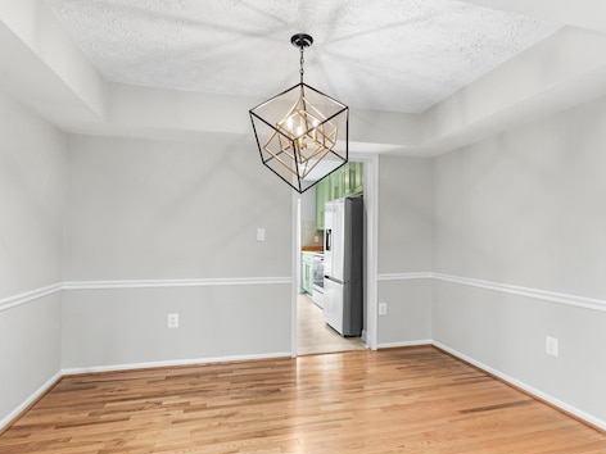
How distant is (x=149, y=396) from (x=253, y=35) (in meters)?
2.62

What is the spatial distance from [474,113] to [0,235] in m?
3.33

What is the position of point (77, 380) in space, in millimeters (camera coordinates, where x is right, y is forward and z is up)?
(-1893, 3213, -1292)

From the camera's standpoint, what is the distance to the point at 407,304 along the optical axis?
412cm

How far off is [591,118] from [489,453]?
7.15ft

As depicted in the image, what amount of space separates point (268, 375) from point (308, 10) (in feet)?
9.04

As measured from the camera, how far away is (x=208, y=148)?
3.65 m

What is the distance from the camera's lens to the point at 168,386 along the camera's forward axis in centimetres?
306

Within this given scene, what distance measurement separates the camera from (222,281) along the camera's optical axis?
3.67m

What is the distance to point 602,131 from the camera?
7.89ft

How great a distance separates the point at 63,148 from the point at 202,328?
1.99m

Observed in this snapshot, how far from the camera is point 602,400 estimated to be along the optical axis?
2.35 meters

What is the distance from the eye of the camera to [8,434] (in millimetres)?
2313

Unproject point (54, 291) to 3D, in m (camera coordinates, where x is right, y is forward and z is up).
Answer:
(-2.04, 3.16, -0.54)

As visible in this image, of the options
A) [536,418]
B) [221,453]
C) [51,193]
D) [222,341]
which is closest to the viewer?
[221,453]

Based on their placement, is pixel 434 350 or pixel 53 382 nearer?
pixel 53 382

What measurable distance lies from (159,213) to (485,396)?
3.13m

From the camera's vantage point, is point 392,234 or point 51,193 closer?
point 51,193

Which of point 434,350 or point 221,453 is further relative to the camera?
point 434,350

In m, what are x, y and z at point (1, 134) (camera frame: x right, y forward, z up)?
(-1.83, 2.35, 0.56)

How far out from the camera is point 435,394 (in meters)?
2.88

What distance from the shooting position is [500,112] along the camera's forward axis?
2706mm

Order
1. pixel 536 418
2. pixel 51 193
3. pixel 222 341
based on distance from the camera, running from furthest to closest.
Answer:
pixel 222 341 → pixel 51 193 → pixel 536 418
